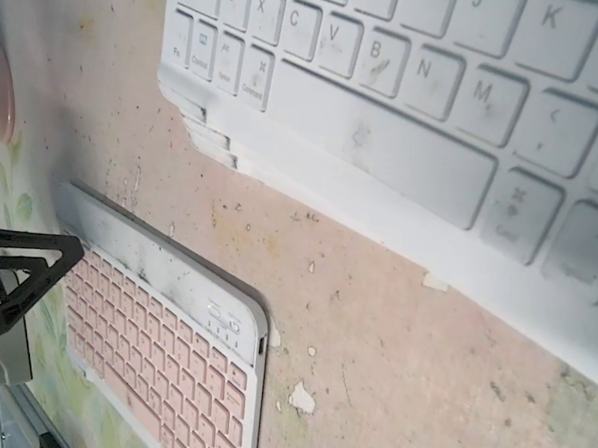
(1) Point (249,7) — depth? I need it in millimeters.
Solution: 181 millimetres
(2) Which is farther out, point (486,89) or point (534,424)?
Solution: Point (534,424)
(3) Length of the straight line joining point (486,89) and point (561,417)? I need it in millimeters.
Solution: 93 millimetres
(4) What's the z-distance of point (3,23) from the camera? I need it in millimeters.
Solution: 435 millimetres
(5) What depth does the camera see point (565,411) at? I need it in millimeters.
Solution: 149 millimetres
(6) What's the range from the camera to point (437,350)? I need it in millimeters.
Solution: 176 millimetres
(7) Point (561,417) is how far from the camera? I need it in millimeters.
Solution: 149 millimetres
